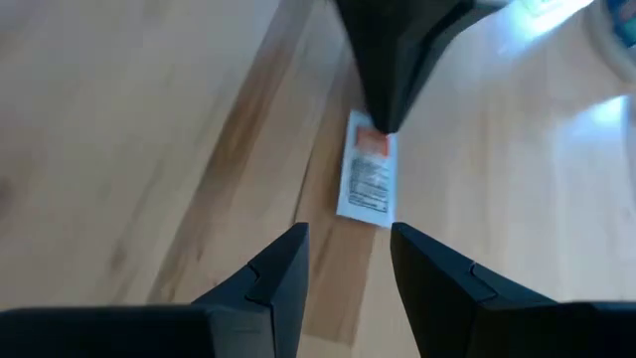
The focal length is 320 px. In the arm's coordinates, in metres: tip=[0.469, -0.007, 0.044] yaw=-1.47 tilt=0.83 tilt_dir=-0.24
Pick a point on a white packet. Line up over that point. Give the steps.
White packet: at (370, 158)
Spot straight below the gripper: (310, 256)
Offset right in the image ≈ 0.033 m
Offset up in the image ≈ 0.054 m
Image right, in the arm's axes = (cos(yaw), sin(yaw)) = (cos(-1.47), sin(-1.47)) = (0.101, -0.995)
Image up, in the arm's axes = (-sin(yaw), cos(yaw)) = (0.995, 0.101)
Move = offset right · image right + offset up · image up = 0.033 · (0.101, -0.995) + 0.054 · (0.995, 0.101) = (0.057, -0.027) m
Target = tip + move = (0.469, -0.007) + (0.057, -0.027) = (0.526, -0.034) m
Length of the move = √(0.057² + (-0.027)²) = 0.063 m
Already lined up (within 0.02 m)? 0.063 ≥ 0.02, so no
